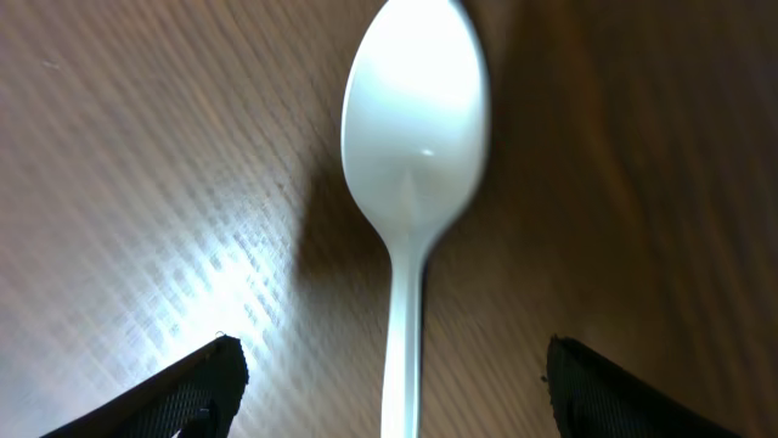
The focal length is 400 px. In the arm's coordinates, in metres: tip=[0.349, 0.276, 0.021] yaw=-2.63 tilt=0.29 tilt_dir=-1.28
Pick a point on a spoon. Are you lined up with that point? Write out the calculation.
Spoon: at (415, 129)
Going straight down, the gripper lands at: (383, 311)
Error right in the picture ≈ 0.008 m
Error up in the picture ≈ 0.055 m
Picture right, in the arm's axes = (cos(yaw), sin(yaw)) = (cos(-2.63), sin(-2.63)) = (-0.872, -0.490)
Picture up, in the arm's axes = (-sin(yaw), cos(yaw)) = (0.490, -0.872)
Move = error right × picture right + error up × picture up = 0.008 × (-0.872, -0.490) + 0.055 × (0.490, -0.872) = (0.020, -0.052) m
Goal = tip + move = (0.349, 0.276) + (0.020, -0.052) = (0.369, 0.224) m
Distance to move = √(0.020² + (-0.052)²) = 0.056 m
Lined up (within 0.02 m)? 0.056 ≥ 0.02, so no
